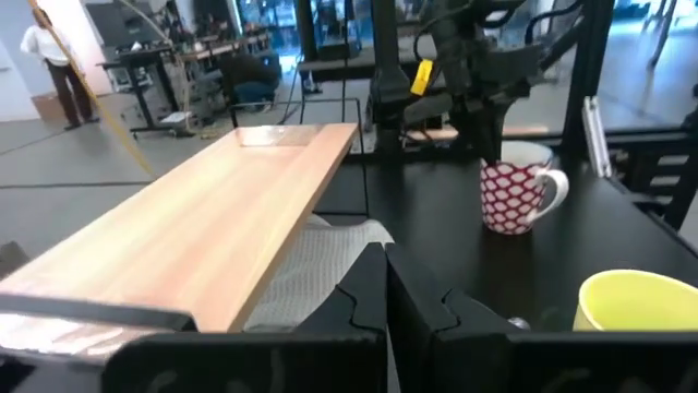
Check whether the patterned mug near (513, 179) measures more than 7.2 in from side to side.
no
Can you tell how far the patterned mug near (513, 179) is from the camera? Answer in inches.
16.9 in
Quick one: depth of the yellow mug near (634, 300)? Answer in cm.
26.6 cm
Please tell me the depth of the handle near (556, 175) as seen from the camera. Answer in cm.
40.6 cm
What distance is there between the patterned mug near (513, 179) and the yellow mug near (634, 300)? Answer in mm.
192 mm
